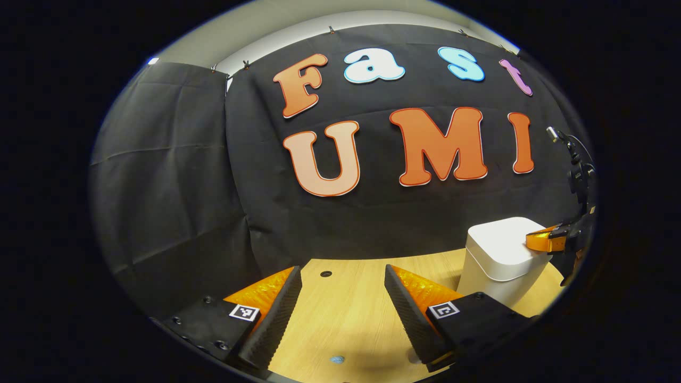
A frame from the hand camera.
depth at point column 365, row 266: 65 cm
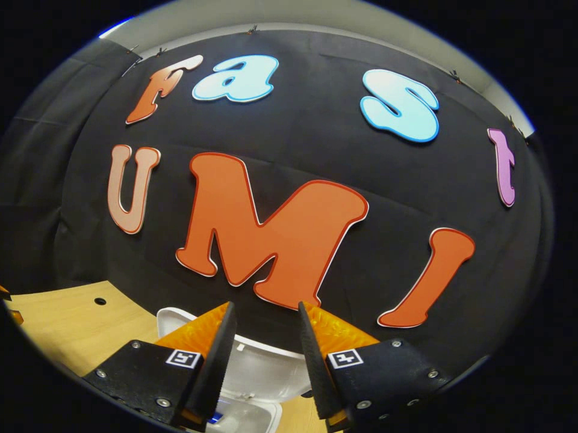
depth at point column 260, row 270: 35 cm
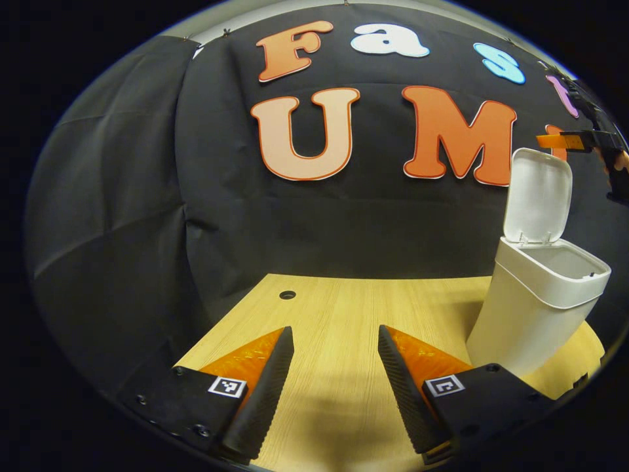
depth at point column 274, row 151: 58 cm
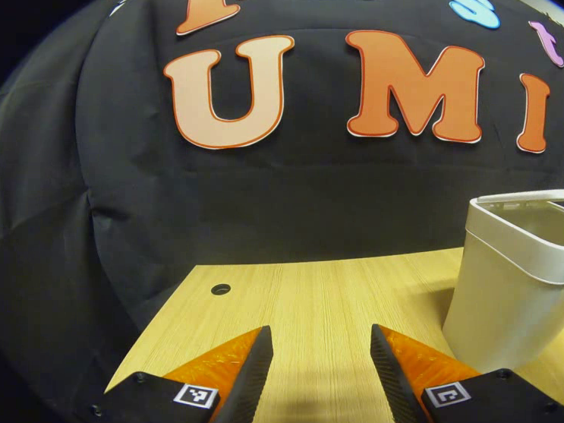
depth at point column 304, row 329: 47 cm
